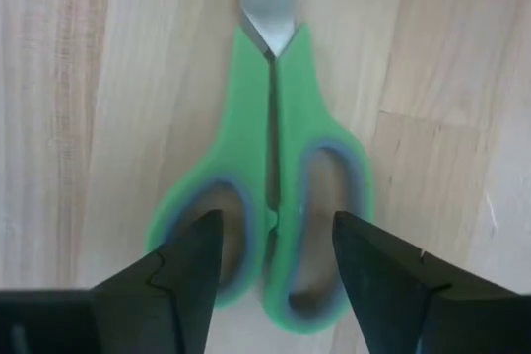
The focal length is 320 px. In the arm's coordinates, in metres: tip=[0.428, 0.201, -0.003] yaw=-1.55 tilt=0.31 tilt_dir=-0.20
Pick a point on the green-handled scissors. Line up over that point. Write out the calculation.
Green-handled scissors: pixel (232, 166)
Where the gripper would land: (283, 231)
Error right in the picture ≈ -0.018 m
Error up in the picture ≈ 0.022 m
Picture right, in the arm's axes = (cos(yaw), sin(yaw)) = (cos(-1.55), sin(-1.55)) = (0.021, -1.000)
Picture up, in the arm's axes = (-sin(yaw), cos(yaw)) = (1.000, 0.021)
Move = error right * picture right + error up * picture up = -0.018 * (0.021, -1.000) + 0.022 * (1.000, 0.021) = (0.022, 0.018) m
Goal = tip + move = (0.428, 0.201) + (0.022, 0.018) = (0.450, 0.219) m
Length of the move = sqrt(0.022^2 + 0.018^2) = 0.028 m
Lined up to begin with (within 0.02 m)? 0.028 >= 0.02, so no
